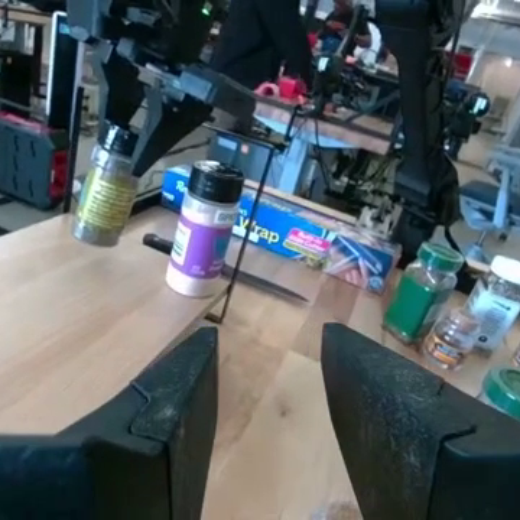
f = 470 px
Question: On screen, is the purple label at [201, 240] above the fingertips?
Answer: Yes.

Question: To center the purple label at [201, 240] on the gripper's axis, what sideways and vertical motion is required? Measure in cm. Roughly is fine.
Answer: It's 3 centimeters to the left and 6 centimeters down.

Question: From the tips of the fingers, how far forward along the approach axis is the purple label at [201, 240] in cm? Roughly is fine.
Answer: 27 centimeters forward.

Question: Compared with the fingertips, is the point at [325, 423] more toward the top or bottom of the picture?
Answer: The point at [325, 423] is closer to the bottom edge than the fingertips.

